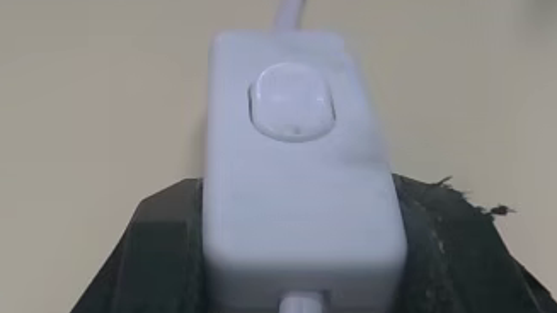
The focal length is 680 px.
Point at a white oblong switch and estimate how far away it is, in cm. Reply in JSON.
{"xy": [290, 92], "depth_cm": 9.1}
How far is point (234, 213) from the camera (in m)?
0.078
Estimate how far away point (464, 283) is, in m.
0.066
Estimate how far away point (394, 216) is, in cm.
7.8
